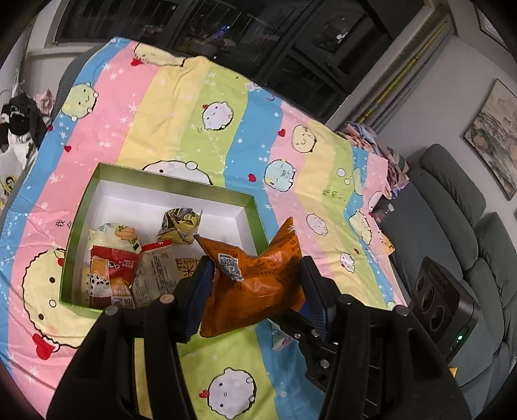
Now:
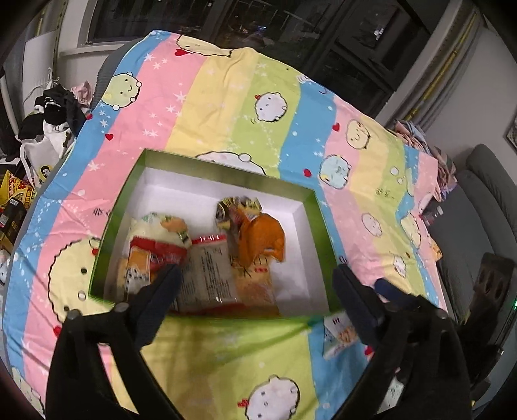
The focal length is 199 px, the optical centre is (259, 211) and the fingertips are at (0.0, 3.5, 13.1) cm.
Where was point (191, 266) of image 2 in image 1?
[143, 270]
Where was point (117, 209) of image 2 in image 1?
[78, 219]
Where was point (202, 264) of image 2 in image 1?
[152, 267]
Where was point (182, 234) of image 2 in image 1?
[133, 242]
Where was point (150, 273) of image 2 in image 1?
[109, 278]
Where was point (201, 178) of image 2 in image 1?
[150, 189]
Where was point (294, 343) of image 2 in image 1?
[242, 337]
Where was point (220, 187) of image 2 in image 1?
[167, 197]
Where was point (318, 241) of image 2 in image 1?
[257, 244]
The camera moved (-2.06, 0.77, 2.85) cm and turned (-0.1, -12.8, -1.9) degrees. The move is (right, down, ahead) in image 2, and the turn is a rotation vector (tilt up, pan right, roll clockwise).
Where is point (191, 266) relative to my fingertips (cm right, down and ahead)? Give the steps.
Match in image 1: (143, 270)
Lens distortion: too large to triangulate
Depth by eye ≈ 19.9 cm
Right of the camera ≈ -7.2 cm
Down from the camera ≈ 5.9 cm
From the fingertips = (right, down, depth) − fingertips = (-7.2, 5.9, 19.9) − (0.0, 3.5, 13.1) = (-7.2, 2.4, 6.8) cm
Between the fingers? no
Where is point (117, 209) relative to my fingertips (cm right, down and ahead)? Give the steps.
Match in image 1: (78, 219)
Lens distortion: too large to triangulate
Depth by eye ≈ 17.0 cm
Right of the camera ≈ -14.9 cm
Down from the camera ≈ -0.2 cm
From the fingertips = (right, down, depth) − fingertips = (-14.9, -0.2, 17.0) − (0.0, 3.5, 13.1) = (-14.9, -3.7, 3.9) cm
Between the fingers? no
